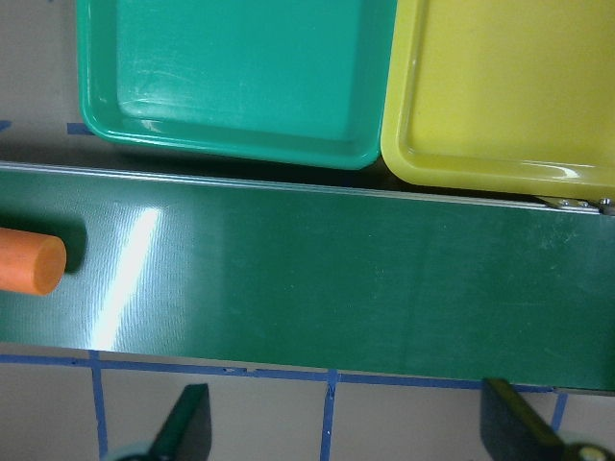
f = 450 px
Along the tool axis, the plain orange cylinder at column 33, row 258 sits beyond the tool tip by 15.4 cm.
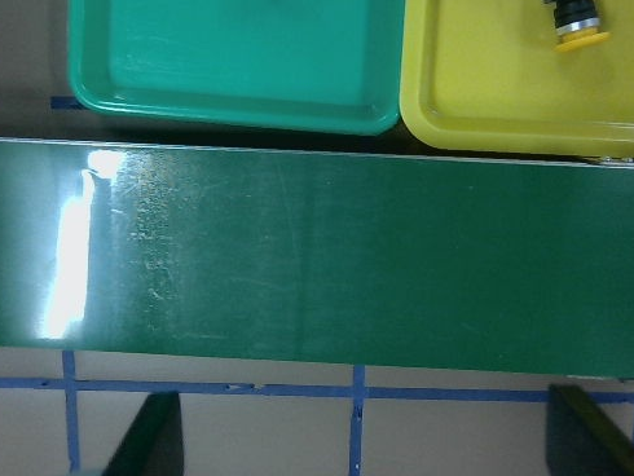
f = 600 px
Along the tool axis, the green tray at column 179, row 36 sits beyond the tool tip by 32.0 cm.
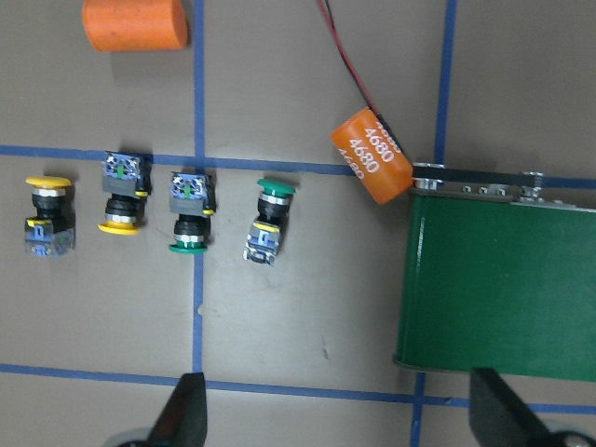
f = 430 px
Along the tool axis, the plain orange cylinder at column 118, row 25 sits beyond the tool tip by 24.1 cm.
